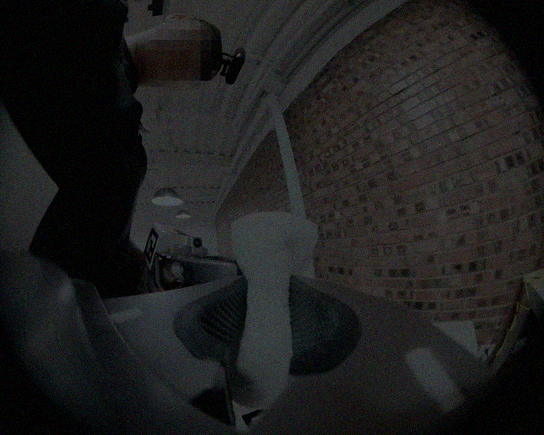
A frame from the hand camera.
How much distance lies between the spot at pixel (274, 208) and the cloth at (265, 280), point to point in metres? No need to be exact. 1.3m.
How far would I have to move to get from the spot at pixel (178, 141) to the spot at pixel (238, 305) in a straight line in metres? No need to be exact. 2.8m.
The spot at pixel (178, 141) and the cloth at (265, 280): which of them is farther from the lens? The spot at pixel (178, 141).
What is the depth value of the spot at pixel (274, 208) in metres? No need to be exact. 1.4m.
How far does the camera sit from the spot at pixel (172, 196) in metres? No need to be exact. 1.6m.
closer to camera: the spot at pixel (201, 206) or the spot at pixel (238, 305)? The spot at pixel (238, 305).
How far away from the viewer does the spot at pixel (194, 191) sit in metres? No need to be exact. 3.6m.
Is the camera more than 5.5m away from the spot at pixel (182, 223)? Nope.
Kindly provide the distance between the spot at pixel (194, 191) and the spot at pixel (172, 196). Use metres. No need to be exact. 2.3m.
